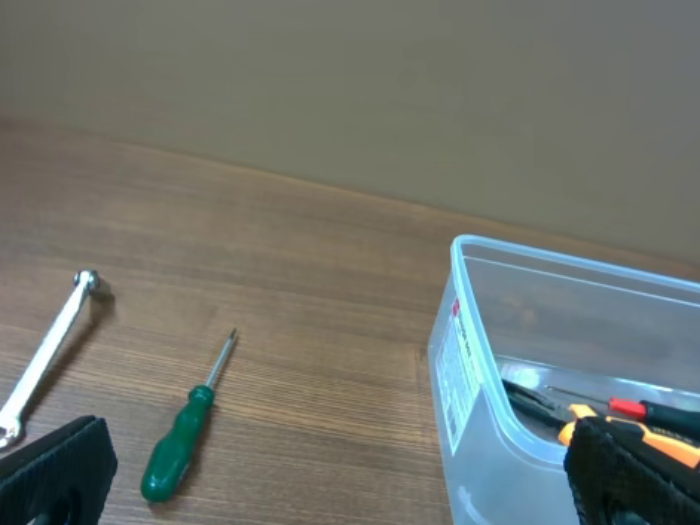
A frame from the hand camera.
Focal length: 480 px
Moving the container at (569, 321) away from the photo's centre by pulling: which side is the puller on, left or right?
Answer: right
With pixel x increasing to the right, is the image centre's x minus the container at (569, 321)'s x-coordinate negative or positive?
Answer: negative
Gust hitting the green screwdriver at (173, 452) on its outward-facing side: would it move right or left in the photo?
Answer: right
